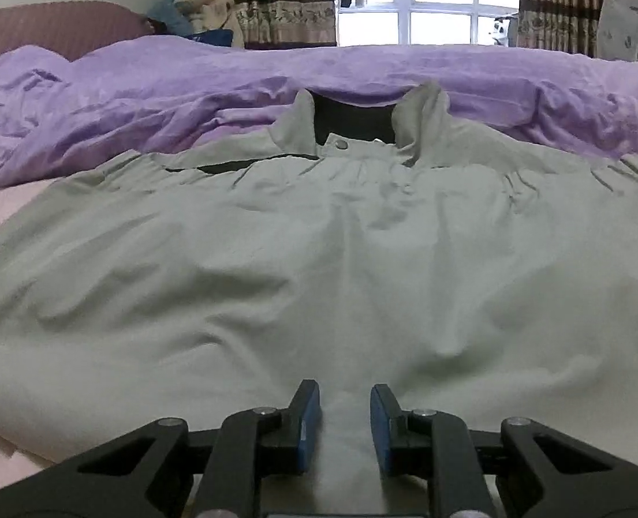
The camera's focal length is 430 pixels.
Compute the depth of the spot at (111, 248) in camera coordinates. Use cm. Approximately 22.1 cm.
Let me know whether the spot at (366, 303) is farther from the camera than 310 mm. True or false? False
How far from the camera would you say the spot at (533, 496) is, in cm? The spot at (533, 496) sits about 5.9 cm away.
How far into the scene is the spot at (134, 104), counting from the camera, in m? 0.545 m, roughly.
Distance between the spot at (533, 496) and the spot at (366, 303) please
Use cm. Close to 11.3 cm.
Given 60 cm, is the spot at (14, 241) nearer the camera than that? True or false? True
